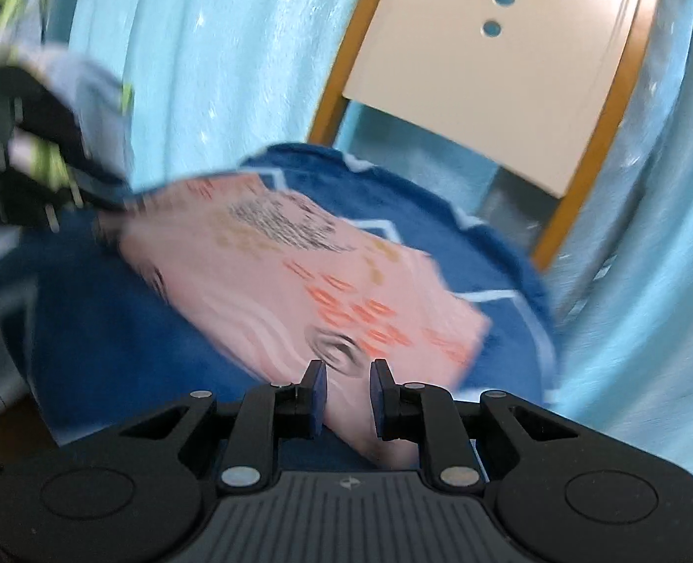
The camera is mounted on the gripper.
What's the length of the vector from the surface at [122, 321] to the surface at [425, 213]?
331 mm
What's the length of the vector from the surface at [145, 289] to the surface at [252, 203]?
139 mm
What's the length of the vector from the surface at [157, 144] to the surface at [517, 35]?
585 mm
